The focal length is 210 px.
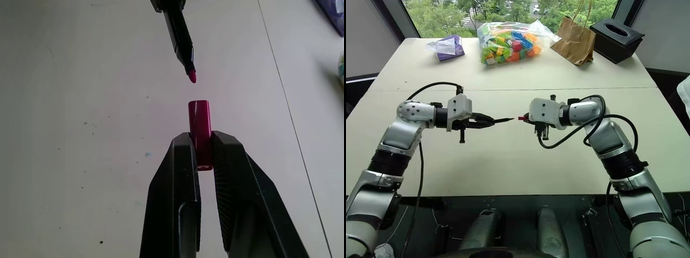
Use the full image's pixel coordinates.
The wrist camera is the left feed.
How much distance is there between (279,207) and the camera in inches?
2.38

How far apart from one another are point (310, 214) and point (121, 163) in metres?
0.21

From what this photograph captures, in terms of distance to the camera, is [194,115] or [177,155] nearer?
[177,155]

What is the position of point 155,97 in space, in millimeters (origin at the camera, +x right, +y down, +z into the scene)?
(-13, -28, 197)

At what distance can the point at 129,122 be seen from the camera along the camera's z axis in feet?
0.59

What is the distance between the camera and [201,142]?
9.6 centimetres

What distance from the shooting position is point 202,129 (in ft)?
0.32

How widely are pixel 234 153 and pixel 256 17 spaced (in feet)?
1.20

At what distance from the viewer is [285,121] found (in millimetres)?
275

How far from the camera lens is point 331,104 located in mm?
347

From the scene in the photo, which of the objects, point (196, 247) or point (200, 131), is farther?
point (200, 131)

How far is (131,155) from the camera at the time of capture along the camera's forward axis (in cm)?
16.8

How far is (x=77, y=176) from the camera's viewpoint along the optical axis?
147mm

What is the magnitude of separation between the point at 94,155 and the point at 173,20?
0.11 meters

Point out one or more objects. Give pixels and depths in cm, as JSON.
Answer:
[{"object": "cap", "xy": [198, 129], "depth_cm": 9.8}]

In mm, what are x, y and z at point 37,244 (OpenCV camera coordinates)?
(-78, 69, 124)

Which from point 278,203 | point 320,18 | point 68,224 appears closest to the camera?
point 278,203
